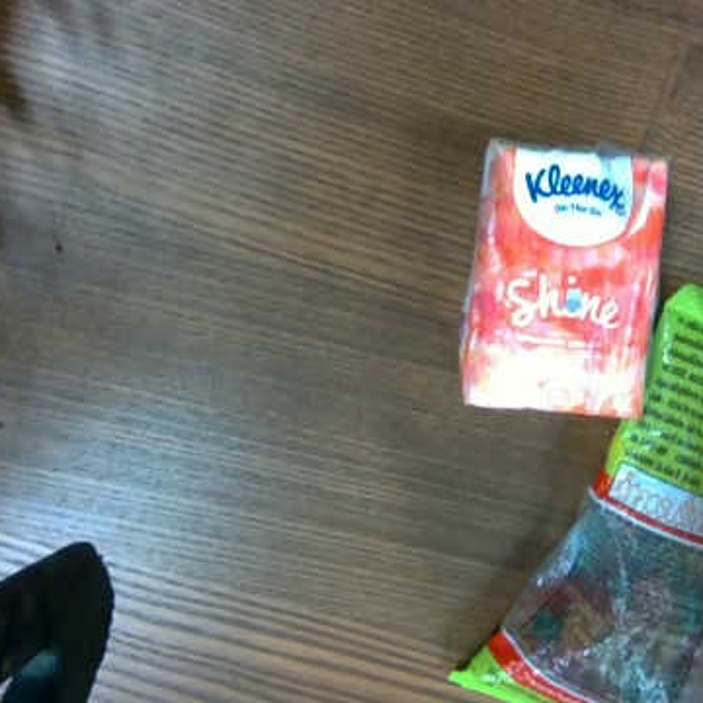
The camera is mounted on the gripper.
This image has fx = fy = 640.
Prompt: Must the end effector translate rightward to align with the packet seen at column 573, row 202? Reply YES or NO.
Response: YES

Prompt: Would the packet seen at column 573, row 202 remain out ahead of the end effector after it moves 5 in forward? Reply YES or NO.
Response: NO

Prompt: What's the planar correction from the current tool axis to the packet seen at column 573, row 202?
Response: right by 1.6 in; up by 1.3 in

